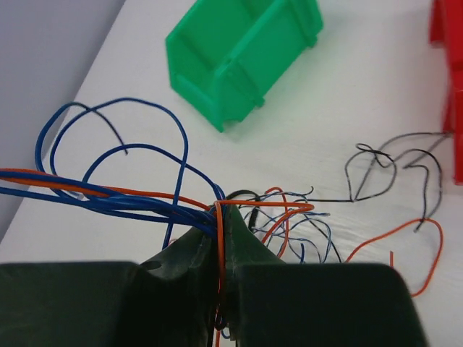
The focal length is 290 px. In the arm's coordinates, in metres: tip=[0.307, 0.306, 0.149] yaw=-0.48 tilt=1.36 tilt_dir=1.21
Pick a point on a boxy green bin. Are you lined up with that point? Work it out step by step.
Boxy green bin: at (244, 58)
Where the gripper would land, going straight down: (301, 253)
Error right in the image ≈ -0.010 m
Error up in the image ≈ 0.171 m
Image right, in the arm's axes = (cos(yaw), sin(yaw)) = (cos(-0.48), sin(-0.48)) = (0.887, -0.462)
Image up, in the arm's axes = (-sin(yaw), cos(yaw)) = (0.462, 0.887)
Move = error right × image right + error up × image up = -0.010 × (0.887, -0.462) + 0.171 × (0.462, 0.887) = (0.070, 0.156) m
New position = tip + move = (0.307, 0.306) + (0.070, 0.156) = (0.377, 0.462) m
Length of the move = √(0.070² + 0.156²) = 0.171 m
Lined up (within 0.02 m)? 0.171 ≥ 0.02, so no
